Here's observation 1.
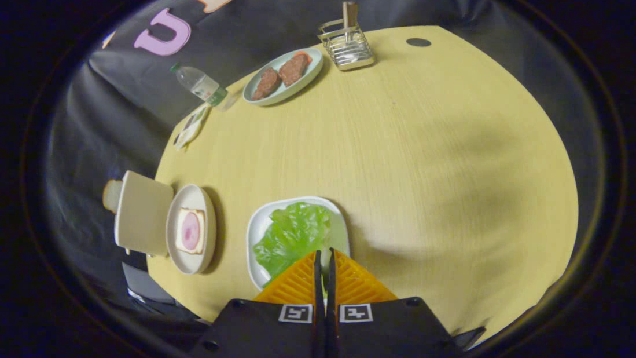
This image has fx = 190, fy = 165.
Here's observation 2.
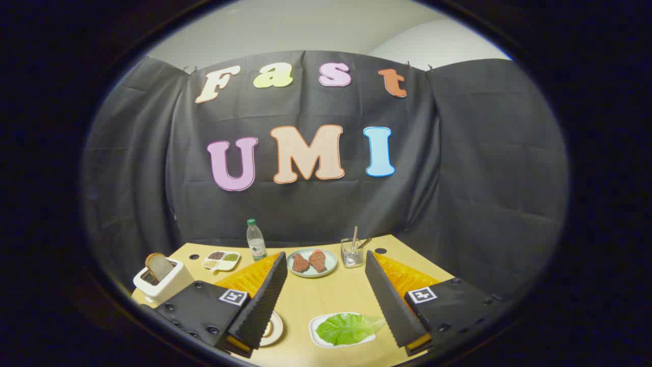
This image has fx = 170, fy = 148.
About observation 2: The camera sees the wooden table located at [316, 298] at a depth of 0.415 meters.
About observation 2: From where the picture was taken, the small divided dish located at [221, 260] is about 0.553 meters away.
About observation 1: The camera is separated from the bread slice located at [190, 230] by 0.304 meters.
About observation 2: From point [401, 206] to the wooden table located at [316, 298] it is 0.736 meters.
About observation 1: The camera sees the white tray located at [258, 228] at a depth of 0.249 meters.
